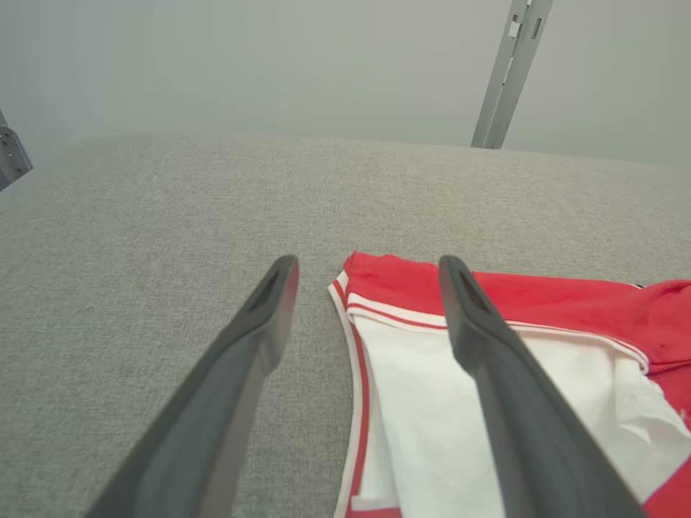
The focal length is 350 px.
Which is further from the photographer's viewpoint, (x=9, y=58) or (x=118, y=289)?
(x=9, y=58)

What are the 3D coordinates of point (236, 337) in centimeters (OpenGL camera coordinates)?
(-2.3, -1.7, -7.7)

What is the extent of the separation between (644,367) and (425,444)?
0.377 feet

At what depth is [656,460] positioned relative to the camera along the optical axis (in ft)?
0.405

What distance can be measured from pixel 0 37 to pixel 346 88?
0.620 m

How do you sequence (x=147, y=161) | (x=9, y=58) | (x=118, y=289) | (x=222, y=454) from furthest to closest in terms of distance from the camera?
(x=9, y=58), (x=147, y=161), (x=118, y=289), (x=222, y=454)

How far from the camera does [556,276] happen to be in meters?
0.246

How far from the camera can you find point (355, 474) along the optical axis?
15.2 centimetres

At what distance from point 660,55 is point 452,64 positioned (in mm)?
433

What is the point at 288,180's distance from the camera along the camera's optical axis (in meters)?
0.327

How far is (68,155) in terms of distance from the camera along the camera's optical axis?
15.08 inches

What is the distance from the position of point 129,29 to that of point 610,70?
3.034 feet

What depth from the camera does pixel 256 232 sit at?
0.264m

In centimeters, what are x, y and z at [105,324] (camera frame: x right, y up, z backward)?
(-13.5, -3.7, -19.9)

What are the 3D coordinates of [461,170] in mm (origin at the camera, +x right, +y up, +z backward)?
(125, 95, -370)

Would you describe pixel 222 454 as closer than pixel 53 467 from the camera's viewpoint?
Yes

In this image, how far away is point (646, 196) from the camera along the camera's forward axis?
1.168ft

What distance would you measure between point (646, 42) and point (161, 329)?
3.112 feet

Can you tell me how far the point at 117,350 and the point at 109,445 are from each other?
50mm

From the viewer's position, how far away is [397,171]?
0.353m

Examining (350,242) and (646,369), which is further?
(350,242)

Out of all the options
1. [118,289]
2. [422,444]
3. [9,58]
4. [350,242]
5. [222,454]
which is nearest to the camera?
[222,454]

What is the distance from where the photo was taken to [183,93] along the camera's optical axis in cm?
66.9
